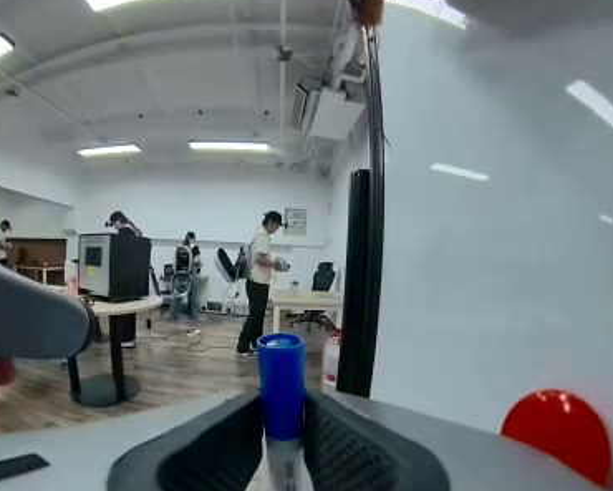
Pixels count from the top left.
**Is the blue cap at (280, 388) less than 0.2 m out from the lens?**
yes

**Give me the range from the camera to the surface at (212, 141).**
~3.62 m

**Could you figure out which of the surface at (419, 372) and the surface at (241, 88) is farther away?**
the surface at (241, 88)

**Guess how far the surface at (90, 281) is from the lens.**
~1.41 m

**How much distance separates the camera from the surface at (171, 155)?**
~4.14 m

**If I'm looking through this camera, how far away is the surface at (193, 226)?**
~4.25 m

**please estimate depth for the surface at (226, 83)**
~2.84 m

